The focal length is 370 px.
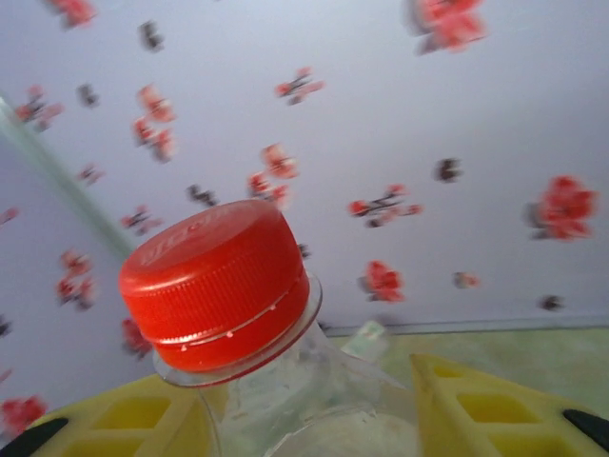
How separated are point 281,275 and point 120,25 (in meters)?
0.673

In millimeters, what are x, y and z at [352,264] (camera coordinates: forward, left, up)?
(741, -90, -70)

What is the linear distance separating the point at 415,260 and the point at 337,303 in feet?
0.728

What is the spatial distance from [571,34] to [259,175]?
484 mm

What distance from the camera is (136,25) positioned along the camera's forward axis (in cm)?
57.3

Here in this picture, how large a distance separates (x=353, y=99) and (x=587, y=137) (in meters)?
0.310

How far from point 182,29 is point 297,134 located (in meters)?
0.232

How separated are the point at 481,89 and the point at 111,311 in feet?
2.970

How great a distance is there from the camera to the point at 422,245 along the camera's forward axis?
2.160 ft

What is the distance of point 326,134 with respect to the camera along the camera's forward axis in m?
0.588

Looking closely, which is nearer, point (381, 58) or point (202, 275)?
point (202, 275)

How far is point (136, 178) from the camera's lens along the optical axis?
78.8cm

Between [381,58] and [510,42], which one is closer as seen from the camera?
[510,42]

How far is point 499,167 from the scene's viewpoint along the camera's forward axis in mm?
531

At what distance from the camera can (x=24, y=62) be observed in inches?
27.05

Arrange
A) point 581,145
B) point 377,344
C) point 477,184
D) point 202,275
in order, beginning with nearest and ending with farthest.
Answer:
point 202,275
point 581,145
point 477,184
point 377,344

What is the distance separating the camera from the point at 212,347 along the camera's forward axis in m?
0.070

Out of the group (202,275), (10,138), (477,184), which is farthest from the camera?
(10,138)

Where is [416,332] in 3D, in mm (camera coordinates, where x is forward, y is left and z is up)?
(758, -224, -212)

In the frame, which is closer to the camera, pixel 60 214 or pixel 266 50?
pixel 266 50

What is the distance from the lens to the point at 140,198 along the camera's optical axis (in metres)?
0.824

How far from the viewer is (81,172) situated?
831 mm

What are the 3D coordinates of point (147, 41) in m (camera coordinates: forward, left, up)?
(0.585, 0.254, 0.299)
